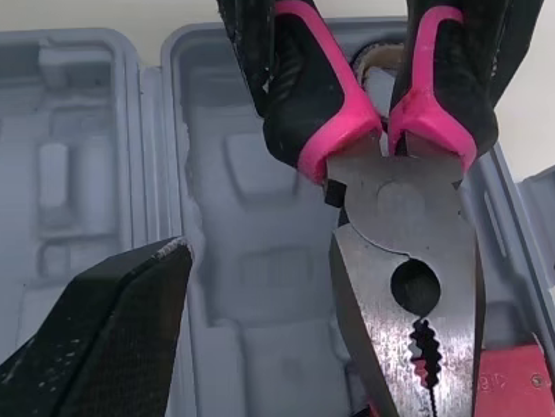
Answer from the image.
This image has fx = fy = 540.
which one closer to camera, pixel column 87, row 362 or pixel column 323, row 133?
The nearer one is pixel column 87, row 362.
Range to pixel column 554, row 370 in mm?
163 millimeters, roughly.
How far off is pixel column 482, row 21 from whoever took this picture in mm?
Around 111 millimeters.
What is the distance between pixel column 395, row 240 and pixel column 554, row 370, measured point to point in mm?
Approximately 109 millimeters.
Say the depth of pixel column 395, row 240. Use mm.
I'd estimate 92 millimeters.
